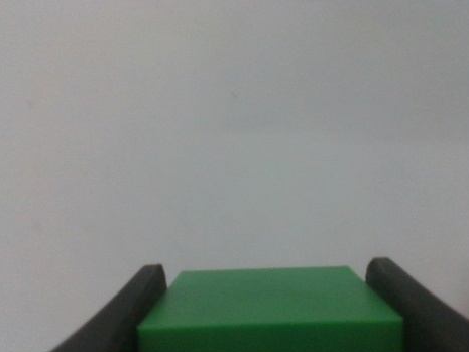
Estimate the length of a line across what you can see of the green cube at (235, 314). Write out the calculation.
True size ≈ 5.4 cm
Opposite edges: (148, 314), (398, 314)
Size in the image = 398 - 148 = 250 px
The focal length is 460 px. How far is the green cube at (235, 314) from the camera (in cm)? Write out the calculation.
Depth = focal length × true size / size in the image = 460 × 5.4 / 250 = 9.9 cm
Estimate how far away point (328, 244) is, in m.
0.266
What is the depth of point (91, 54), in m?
0.267
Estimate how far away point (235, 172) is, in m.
0.266
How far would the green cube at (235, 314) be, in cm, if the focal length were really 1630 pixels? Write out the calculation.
Depth = focal length × true size / size in the image = 1630 × 5.4 / 250 = 35.2 cm
